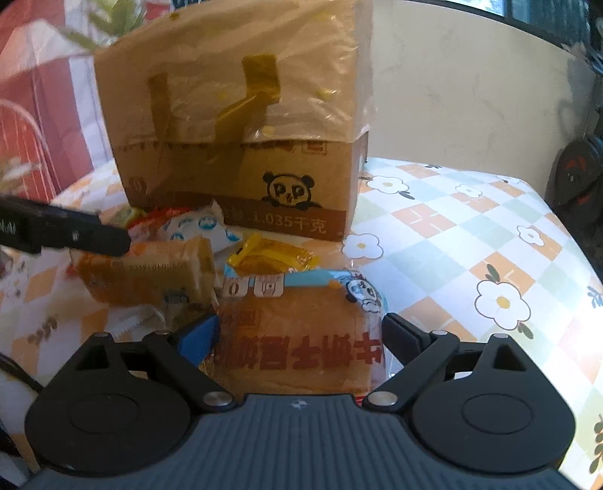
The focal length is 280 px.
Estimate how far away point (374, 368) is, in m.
0.110
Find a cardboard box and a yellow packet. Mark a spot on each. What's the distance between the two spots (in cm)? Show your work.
Cardboard box: pixel (294, 187), depth ≈ 23.8 cm
Yellow packet: pixel (260, 256), depth ≈ 23.6 cm
Offset in the image plane ≈ 6.5 cm
Depth offset = 23.8 - 23.6 = 0.2 cm
Distance = sqrt(offset in the image plane^2 + depth offset^2) = sqrt(6.5^2 + 0.2^2) = 6.5 cm
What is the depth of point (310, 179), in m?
0.228
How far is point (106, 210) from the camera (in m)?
0.350
